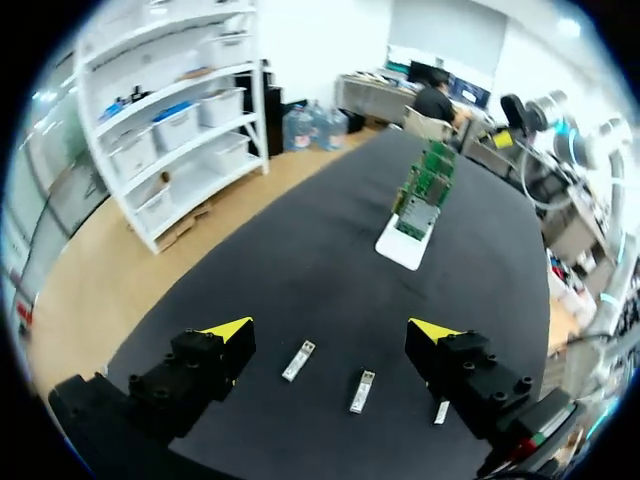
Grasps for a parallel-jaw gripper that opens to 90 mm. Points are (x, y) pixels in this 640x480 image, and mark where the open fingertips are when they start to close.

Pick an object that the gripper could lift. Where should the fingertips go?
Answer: [[282, 386], [315, 335]]

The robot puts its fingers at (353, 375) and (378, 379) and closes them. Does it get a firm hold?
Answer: Yes

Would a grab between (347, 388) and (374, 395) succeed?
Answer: Yes

